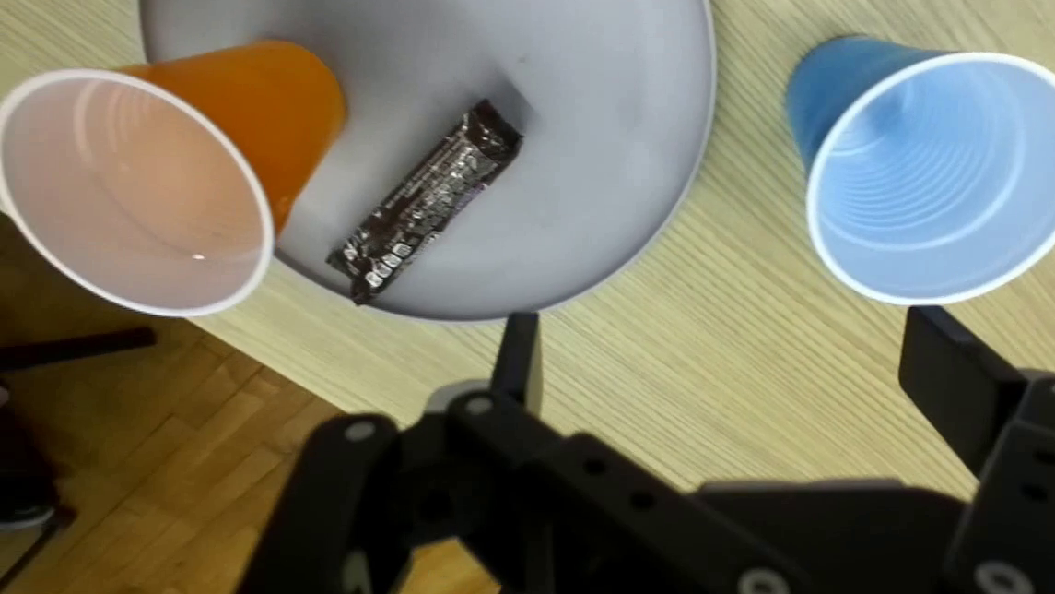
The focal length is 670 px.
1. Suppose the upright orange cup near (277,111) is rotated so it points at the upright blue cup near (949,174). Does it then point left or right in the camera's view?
right
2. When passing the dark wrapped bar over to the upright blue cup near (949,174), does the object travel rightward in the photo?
yes
